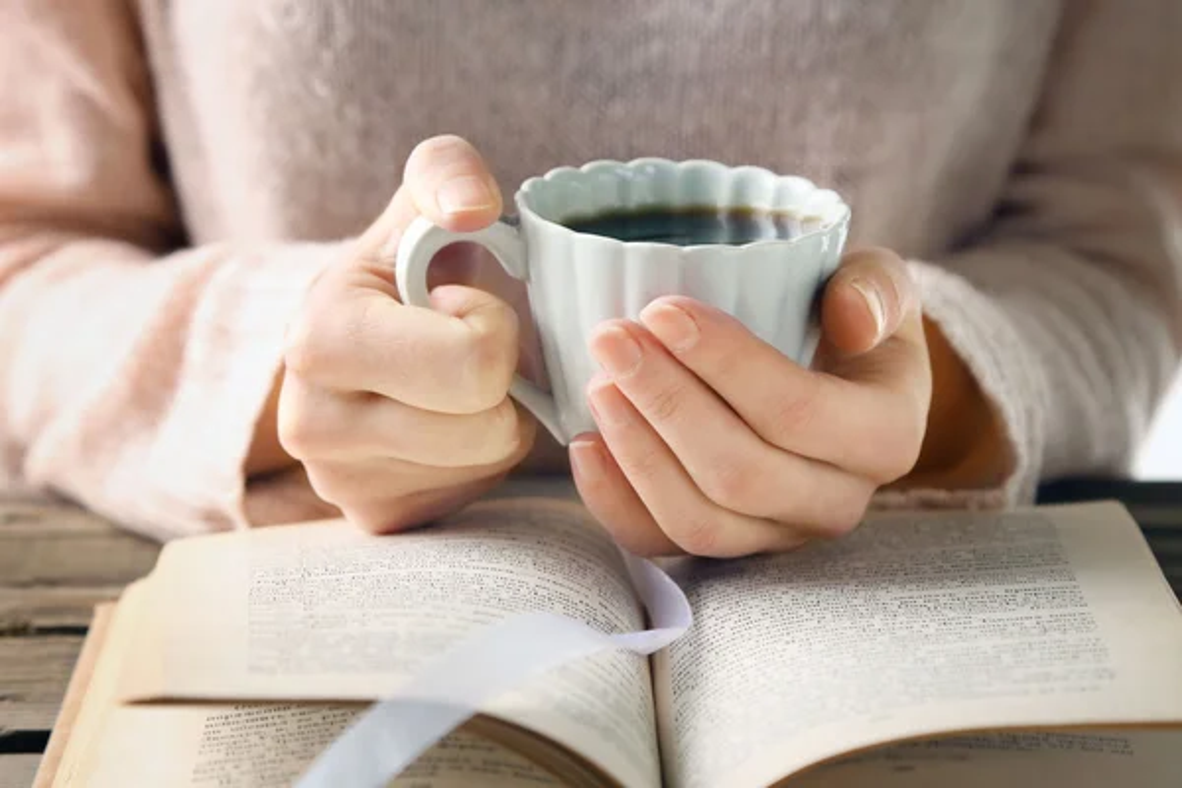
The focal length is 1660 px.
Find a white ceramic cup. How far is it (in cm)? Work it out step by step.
Pixel: (645, 268)
Edge pixels: (400, 292), (842, 241)
Size in pixels = sqrt((842 - 400)^2 + (292 - 241)^2) = 445 px
Physical size: about 12.0 cm
Distance from the camera = focal length * physical size / size in pixels = 1660 * 12.0 / 445 = 44.8 cm
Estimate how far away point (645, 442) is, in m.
0.449
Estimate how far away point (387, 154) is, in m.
0.607
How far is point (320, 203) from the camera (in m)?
0.623
